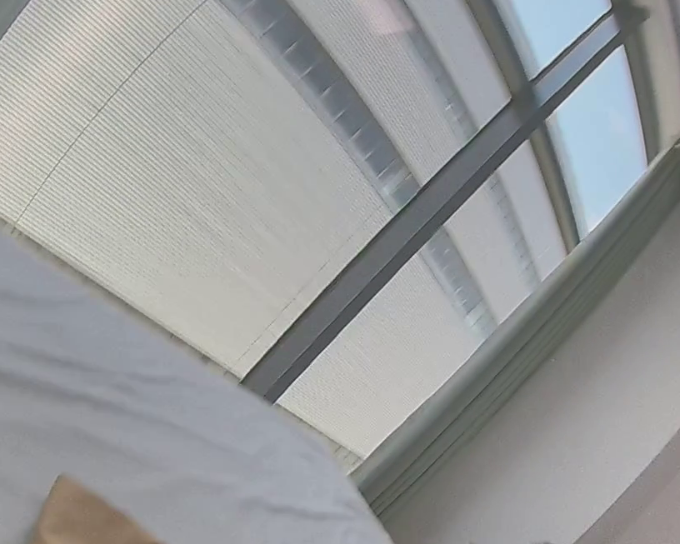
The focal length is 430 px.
**Question:** camera to the spot at (50, 446) distance pls
A) 0.47 metres
B) 0.77 metres
C) 0.28 metres
**Answer:** A) 0.47 metres

**Question:** camera to the spot at (56, 350) distance pls
A) 0.69 metres
B) 1.75 metres
C) 0.43 metres
D) 1.10 metres
**Answer:** A) 0.69 metres

**Question:** camera to the spot at (528, 519) distance pls
A) 3.08 metres
B) 5.49 metres
C) 0.97 metres
D) 1.73 metres
**Answer:** D) 1.73 metres

**Question:** camera to the spot at (516, 477) distance pls
A) 3.12 metres
B) 5.12 metres
C) 1.15 metres
D) 1.89 metres
**Answer:** D) 1.89 metres

**Question:** camera to the spot at (631, 182) distance pls
A) 0.40 metres
B) 1.34 metres
C) 0.73 metres
D) 2.44 metres
**Answer:** D) 2.44 metres

**Question:** camera to the spot at (256, 456) distance pls
A) 0.70 metres
B) 1.01 metres
C) 2.10 metres
D) 1.46 metres
**Answer:** B) 1.01 metres

